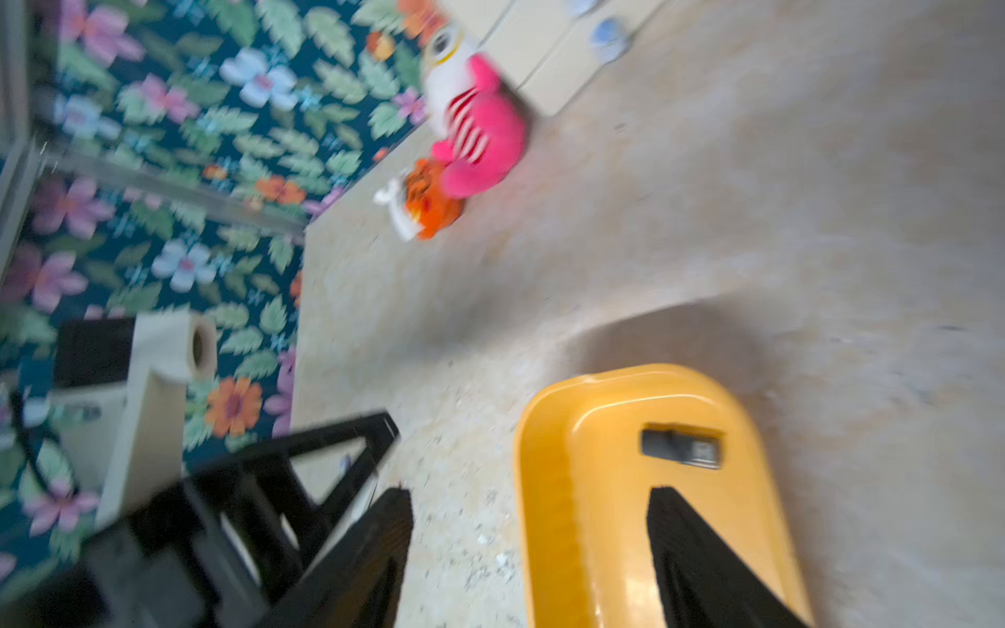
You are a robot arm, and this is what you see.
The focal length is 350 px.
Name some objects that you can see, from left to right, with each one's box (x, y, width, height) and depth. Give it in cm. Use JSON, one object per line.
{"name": "orange plush toy", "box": [374, 160, 89, 81], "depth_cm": 42.0}
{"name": "pink plush toy", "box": [424, 25, 102, 174], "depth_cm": 35.9}
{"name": "white drawer unit", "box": [440, 0, 225, 116], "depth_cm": 33.3}
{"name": "yellow plastic tray", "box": [515, 365, 298, 263], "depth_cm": 29.2}

